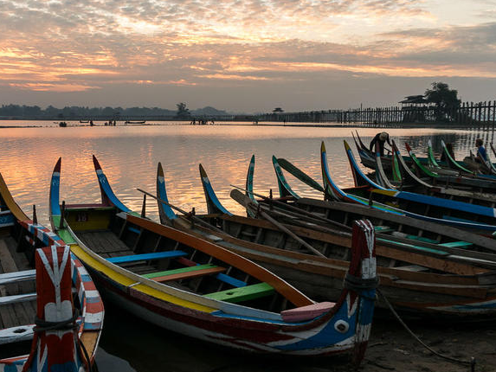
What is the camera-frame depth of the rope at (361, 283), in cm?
483.6
